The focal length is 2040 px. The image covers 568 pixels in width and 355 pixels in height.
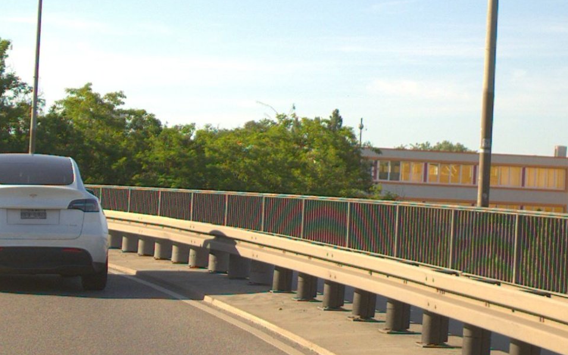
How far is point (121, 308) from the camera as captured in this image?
69.6 ft

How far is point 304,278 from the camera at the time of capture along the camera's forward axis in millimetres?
22790

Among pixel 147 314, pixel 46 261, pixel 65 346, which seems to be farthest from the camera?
pixel 46 261

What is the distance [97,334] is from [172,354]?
1.80 metres

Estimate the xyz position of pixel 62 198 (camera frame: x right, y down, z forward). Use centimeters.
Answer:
(-251, 23, 2301)

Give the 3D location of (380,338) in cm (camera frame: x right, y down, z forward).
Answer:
(81, 134, 1709)

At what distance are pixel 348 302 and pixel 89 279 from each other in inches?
161

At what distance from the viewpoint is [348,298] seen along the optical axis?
66.2 feet

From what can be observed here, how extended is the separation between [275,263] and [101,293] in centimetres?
212

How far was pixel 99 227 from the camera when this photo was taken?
912 inches

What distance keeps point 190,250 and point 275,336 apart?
12.5 meters

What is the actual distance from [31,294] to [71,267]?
545 millimetres

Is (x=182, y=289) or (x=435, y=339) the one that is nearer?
(x=435, y=339)

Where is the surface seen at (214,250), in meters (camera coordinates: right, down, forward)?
(-0.96, 0.99, 27.98)

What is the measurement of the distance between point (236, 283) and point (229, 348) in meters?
7.51

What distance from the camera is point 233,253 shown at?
26619mm

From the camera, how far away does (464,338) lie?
54.9ft

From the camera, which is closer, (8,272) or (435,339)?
(435,339)

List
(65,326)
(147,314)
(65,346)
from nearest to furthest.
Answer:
(65,346), (65,326), (147,314)

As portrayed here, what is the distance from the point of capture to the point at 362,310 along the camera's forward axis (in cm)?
2012

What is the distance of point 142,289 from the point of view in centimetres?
2440

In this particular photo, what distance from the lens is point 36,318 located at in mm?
19373

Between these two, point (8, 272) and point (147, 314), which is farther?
point (8, 272)
